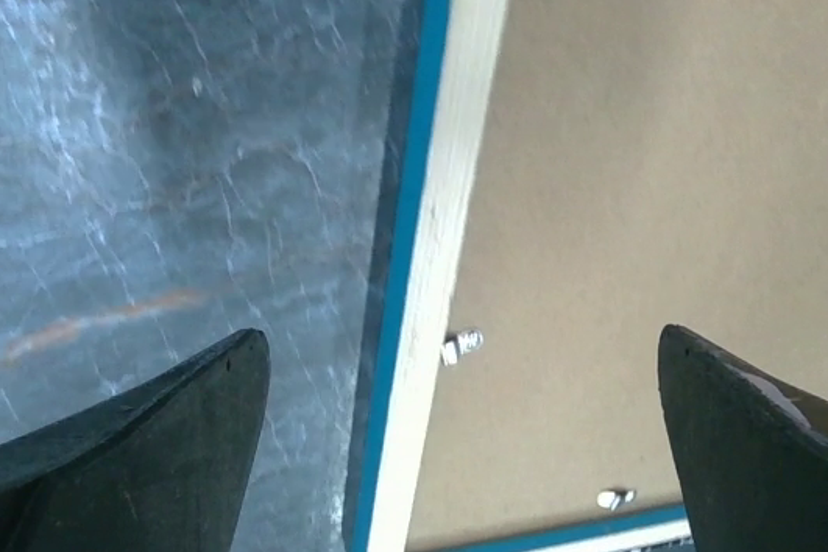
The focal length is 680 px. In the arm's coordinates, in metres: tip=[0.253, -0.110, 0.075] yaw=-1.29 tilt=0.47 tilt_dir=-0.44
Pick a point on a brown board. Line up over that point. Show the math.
Brown board: pixel (805, 100)
Going straight down, the gripper lands at: (389, 211)
Offset right in the picture ≈ 0.150 m
Offset up in the picture ≈ 0.019 m
Picture right, in the arm's axes = (cos(yaw), sin(yaw)) = (cos(-1.29), sin(-1.29)) = (0.277, -0.961)
Picture up, in the arm's axes = (-sin(yaw), cos(yaw)) = (0.961, 0.277)
Move = offset right × picture right + offset up × picture up = 0.150 × (0.277, -0.961) + 0.019 × (0.961, 0.277) = (0.060, -0.139) m
New position = tip + move = (0.253, -0.110) + (0.060, -0.139) = (0.313, -0.249) m
Distance to move = √(0.060² + (-0.139)²) = 0.151 m
Lined up to begin with (within 0.02 m)? 0.151 ≥ 0.02, so no
